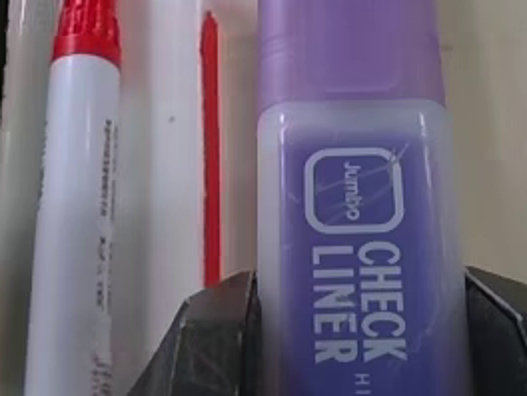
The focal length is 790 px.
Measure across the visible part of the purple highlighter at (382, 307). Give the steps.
Actual size ≈ 2.2 cm
Endpoints: (262, 309), (464, 307)
Apparent size = √((464 − 262)² + (309 − 307)²) = 202 px
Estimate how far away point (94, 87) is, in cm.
14.5
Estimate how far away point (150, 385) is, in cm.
7.6
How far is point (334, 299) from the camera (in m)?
0.086
